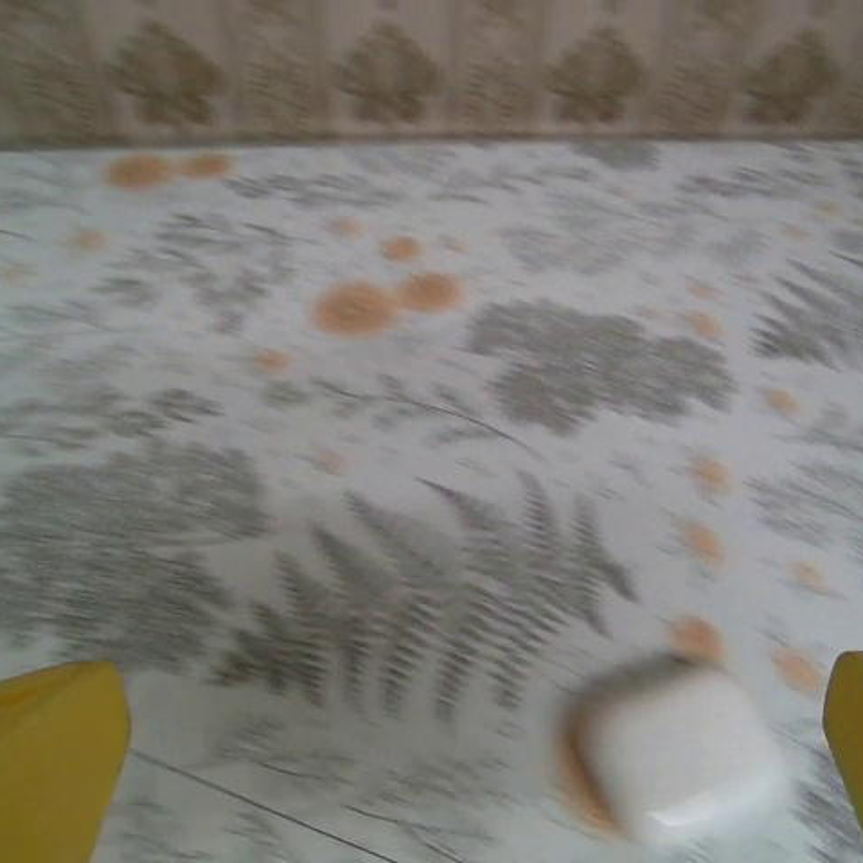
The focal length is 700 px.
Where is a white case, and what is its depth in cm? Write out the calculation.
Pixel: (673, 756)
Endpoints: (602, 795), (760, 717)
Apparent size = √((760 - 602)² + (795 - 717)²) = 176 px
Actual size ≈ 5.7 cm
Depth = focal length · actual size / apparent size = 700 · 5.7 / 176 = 22.7 cm
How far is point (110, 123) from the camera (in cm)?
46.8
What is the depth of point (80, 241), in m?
0.380
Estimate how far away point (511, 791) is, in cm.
22.4
